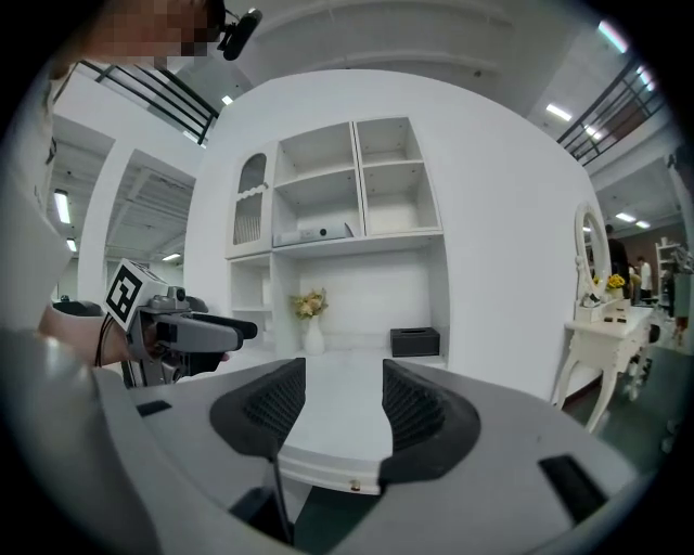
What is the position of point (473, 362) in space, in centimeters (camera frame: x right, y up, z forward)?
(51.1, -32.7, 50.9)

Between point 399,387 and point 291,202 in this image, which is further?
point 291,202

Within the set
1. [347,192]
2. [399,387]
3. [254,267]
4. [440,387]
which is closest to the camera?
[440,387]

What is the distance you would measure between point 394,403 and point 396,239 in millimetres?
585

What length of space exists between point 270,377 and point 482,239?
82.6cm

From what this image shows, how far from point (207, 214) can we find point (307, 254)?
1.121 meters

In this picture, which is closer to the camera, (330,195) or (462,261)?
(462,261)

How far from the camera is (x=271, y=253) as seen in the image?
681 millimetres

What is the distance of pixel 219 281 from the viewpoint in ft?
3.324

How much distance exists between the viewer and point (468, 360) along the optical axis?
0.508m

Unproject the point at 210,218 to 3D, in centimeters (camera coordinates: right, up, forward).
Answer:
(-109.5, 50.8, 108.2)

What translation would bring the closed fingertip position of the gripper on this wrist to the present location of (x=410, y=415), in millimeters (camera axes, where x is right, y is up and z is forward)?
(44, -22, -35)

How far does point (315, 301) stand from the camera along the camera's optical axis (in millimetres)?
759

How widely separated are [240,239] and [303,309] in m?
0.467

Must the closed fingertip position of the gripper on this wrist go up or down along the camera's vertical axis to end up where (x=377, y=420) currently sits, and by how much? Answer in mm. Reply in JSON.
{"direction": "down", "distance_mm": 294}

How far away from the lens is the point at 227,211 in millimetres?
1024

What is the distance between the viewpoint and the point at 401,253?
0.797m

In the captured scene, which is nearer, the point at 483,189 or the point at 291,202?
the point at 483,189

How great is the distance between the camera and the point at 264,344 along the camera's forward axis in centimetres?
89.4

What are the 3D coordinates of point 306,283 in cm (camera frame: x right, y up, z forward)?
(-21.2, -1.9, 90.3)

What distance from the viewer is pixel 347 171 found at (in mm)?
626

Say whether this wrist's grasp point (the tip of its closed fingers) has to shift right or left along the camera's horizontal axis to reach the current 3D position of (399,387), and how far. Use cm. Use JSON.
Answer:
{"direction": "right", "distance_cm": 4.1}

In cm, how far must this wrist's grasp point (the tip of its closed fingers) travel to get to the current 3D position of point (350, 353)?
69.9

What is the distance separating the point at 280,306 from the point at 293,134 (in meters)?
0.883

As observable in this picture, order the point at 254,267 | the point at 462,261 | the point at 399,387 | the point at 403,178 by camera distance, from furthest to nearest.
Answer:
1. the point at 254,267
2. the point at 403,178
3. the point at 462,261
4. the point at 399,387

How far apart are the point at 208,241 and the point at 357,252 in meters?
1.189

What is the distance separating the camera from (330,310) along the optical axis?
34.05 inches
